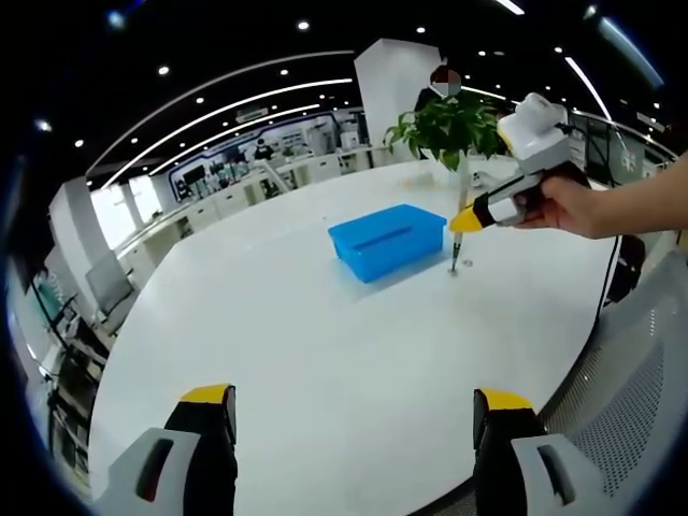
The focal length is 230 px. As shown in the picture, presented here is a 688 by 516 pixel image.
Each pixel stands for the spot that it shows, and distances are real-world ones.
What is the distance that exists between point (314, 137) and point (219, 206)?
1657mm

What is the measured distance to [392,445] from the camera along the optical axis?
0.15 meters

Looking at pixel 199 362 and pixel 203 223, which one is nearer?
pixel 199 362

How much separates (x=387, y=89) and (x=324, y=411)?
3311 millimetres

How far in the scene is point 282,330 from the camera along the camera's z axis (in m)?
0.28

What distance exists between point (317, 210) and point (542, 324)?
63.1 centimetres

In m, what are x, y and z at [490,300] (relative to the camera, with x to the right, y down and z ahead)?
(0.172, 0.029, 0.251)

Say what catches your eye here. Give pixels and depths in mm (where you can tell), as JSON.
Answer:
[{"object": "blue container", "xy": [387, 240]}, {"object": "potted plant", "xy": [446, 123], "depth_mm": 497}]

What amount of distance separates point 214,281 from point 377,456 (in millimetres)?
466

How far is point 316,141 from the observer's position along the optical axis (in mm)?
2797

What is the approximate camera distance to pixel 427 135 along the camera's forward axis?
1.896 feet

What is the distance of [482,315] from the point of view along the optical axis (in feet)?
0.78

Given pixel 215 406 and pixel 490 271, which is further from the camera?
pixel 490 271

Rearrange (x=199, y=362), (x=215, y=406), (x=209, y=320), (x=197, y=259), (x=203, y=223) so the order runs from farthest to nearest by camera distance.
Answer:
1. (x=203, y=223)
2. (x=197, y=259)
3. (x=209, y=320)
4. (x=199, y=362)
5. (x=215, y=406)

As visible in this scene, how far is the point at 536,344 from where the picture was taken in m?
0.18

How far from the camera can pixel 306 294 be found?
0.34 metres

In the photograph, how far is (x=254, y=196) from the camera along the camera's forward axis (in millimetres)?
2549

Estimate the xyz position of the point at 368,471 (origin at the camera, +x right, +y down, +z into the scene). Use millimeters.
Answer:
(10, 155, 132)
